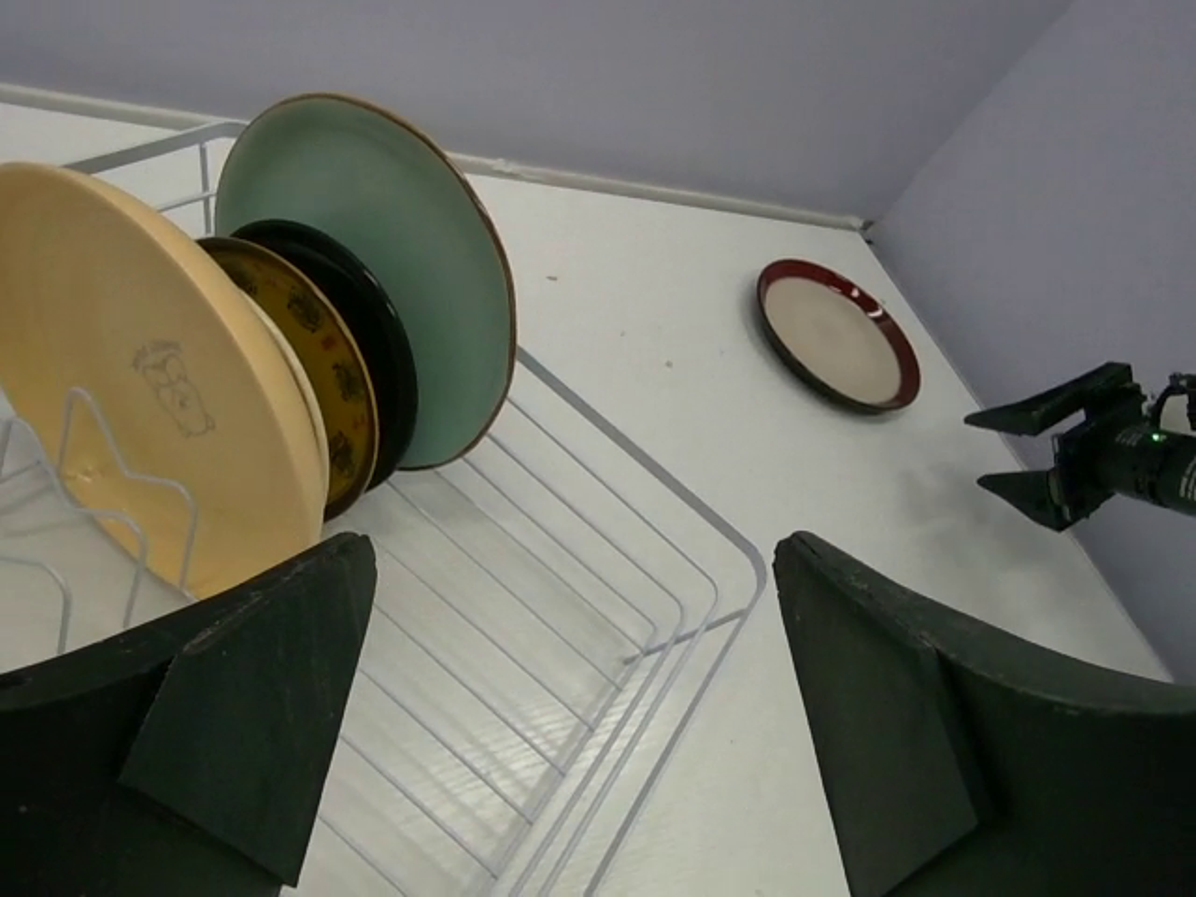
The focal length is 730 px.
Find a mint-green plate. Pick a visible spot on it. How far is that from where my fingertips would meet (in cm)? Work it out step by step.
Where the fingertips would meet: pixel (574, 539), depth ≈ 14.9 cm
Mint-green plate: pixel (329, 163), depth ≈ 35.3 cm
Ahead = object depth - fingertip depth = 35.3 - 14.9 = 20.4 cm
Right of the fingertips ≈ -12.7 cm
Down from the fingertips ≈ -16.0 cm
Distance = √(ahead² + right² + down²) = √(20.4² + (-12.7)² + (-16.0)²) = 28.9 cm
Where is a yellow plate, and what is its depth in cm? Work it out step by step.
Pixel: (268, 279)
Opposite edges: (255, 243), (365, 485)
Size in the image = √((365 - 255)² + (485 - 243)²) = 266 px
True size ≈ 12.1 cm
Distance from the camera = focal length · true size / size in the image = 730 · 12.1 / 266 = 33.2 cm
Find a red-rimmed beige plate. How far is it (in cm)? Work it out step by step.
Pixel: (832, 335)
Opposite edges: (767, 268), (905, 406)
Size in the image = √((905 - 767)² + (406 - 268)²) = 195 px
True size ≈ 20.1 cm
Distance from the camera = focal length · true size / size in the image = 730 · 20.1 / 195 = 75.2 cm
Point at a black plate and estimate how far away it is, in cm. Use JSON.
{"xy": [333, 270], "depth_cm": 34.7}
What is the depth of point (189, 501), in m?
0.305
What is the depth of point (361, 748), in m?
0.365
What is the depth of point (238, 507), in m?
0.301
